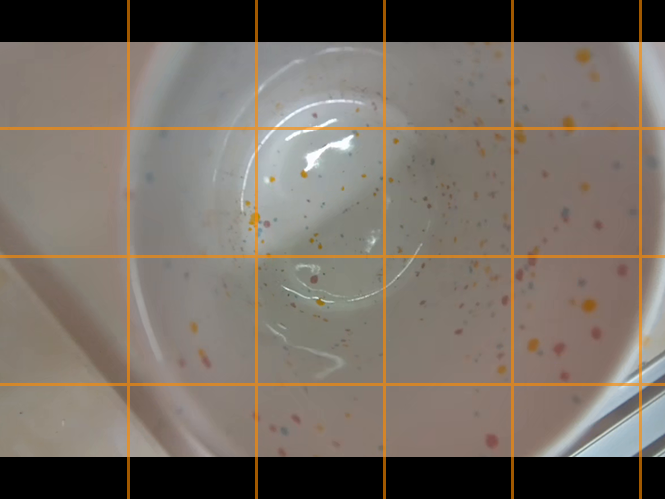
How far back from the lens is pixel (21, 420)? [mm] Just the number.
151
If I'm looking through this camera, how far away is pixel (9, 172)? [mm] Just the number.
134
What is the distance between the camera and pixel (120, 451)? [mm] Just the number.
158
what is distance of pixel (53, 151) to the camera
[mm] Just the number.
134
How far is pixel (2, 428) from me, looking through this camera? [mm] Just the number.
151
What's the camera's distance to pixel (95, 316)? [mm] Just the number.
146
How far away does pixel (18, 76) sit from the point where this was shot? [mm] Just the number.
129
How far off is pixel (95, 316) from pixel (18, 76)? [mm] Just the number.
81
